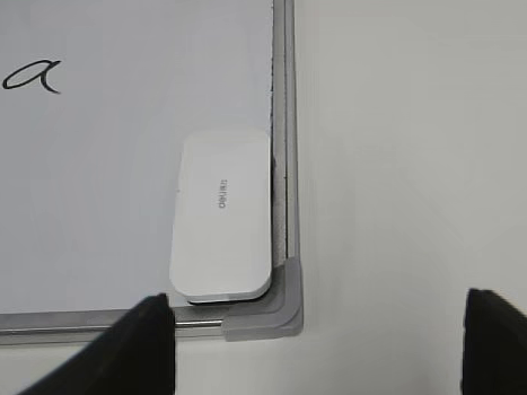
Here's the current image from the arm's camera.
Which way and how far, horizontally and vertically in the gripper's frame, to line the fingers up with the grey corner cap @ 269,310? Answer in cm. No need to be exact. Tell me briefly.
Go 3 cm to the left and 13 cm down.

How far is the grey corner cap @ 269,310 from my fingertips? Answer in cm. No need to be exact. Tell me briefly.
The gap is 23 cm.

